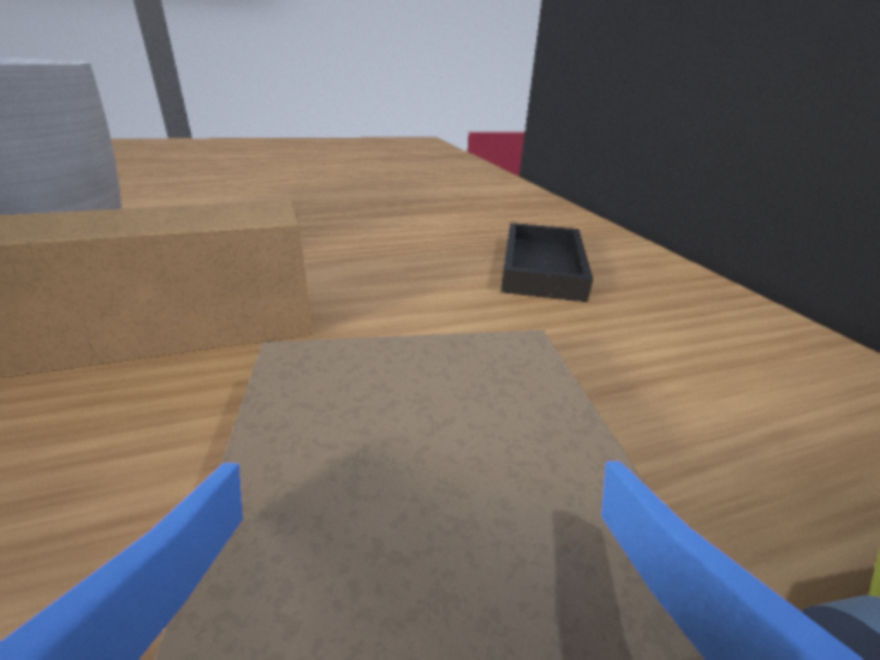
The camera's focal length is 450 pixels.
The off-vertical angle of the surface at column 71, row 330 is 0 degrees.
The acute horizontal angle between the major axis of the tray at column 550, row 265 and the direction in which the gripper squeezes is 79 degrees.
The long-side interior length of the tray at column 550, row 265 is 9.8 cm.
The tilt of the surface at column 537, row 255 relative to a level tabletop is 0 degrees.
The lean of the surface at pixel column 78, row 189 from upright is 7 degrees.
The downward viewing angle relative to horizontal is 31 degrees.
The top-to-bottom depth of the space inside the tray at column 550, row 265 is 1.3 cm.
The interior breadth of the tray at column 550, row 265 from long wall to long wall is 5.0 cm.
